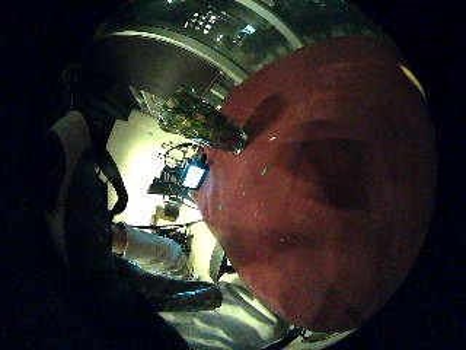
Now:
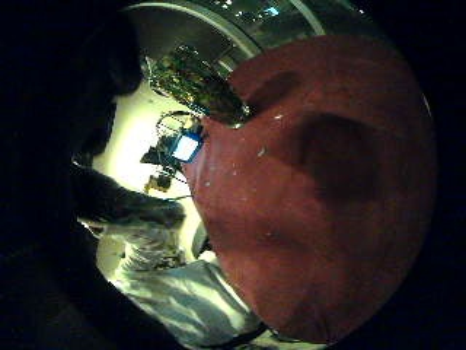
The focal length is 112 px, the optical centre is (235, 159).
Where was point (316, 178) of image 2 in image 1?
[316, 187]
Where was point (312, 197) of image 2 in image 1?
[315, 204]
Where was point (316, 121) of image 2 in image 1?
[308, 136]
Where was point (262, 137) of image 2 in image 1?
[262, 158]
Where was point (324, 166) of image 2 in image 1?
[321, 175]
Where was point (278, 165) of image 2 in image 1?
[282, 181]
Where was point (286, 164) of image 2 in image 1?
[288, 179]
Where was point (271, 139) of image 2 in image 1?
[271, 159]
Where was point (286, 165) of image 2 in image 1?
[288, 180]
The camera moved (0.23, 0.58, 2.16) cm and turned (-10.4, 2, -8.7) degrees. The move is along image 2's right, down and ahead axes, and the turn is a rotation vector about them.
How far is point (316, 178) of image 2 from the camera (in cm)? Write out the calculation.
Match in image 1: (316, 187)
Lens distortion: too large to triangulate
Estimated depth ≈ 11.0 cm
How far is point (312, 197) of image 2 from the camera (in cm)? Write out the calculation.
Match in image 1: (315, 204)
Lens distortion: too large to triangulate
Estimated depth ≈ 10.6 cm
